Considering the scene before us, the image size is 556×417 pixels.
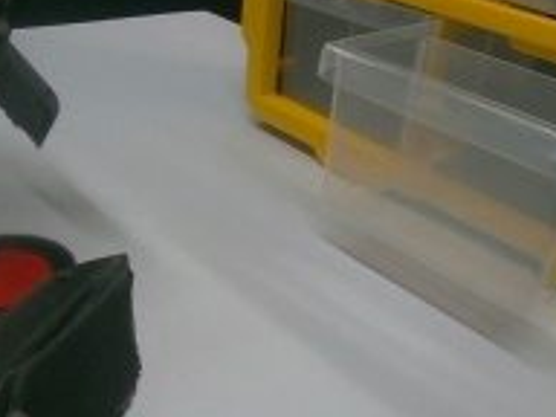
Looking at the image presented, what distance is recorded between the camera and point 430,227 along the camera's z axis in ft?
0.876

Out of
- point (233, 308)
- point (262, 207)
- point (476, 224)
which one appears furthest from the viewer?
point (262, 207)

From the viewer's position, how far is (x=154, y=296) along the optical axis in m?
0.278

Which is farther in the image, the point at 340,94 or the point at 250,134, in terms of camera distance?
the point at 250,134

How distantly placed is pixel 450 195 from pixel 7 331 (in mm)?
206

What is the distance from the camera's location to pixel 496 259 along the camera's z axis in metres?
0.249

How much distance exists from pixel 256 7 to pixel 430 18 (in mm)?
130

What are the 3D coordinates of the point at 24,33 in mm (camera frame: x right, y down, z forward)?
(-222, -154, 584)

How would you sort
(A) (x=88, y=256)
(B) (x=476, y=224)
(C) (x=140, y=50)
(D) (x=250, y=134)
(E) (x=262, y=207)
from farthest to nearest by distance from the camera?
(C) (x=140, y=50), (D) (x=250, y=134), (E) (x=262, y=207), (A) (x=88, y=256), (B) (x=476, y=224)

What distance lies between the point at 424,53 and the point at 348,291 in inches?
4.87

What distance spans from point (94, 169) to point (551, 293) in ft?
0.858

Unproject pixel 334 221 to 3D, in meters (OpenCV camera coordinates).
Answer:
(0.029, 0.007, 0.314)

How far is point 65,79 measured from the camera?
496 mm

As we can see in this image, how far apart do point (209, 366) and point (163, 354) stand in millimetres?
19

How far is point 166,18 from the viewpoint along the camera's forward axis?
0.675m

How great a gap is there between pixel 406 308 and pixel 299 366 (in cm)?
6.6

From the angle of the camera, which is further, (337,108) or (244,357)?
(337,108)

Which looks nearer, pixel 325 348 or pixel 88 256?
pixel 325 348

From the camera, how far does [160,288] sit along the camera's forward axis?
0.284 m

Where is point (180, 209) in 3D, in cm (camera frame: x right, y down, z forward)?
(-5.2, 0.1, 34.5)

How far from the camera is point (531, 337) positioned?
0.274m

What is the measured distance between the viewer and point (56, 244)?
289 millimetres

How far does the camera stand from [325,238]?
0.330 metres
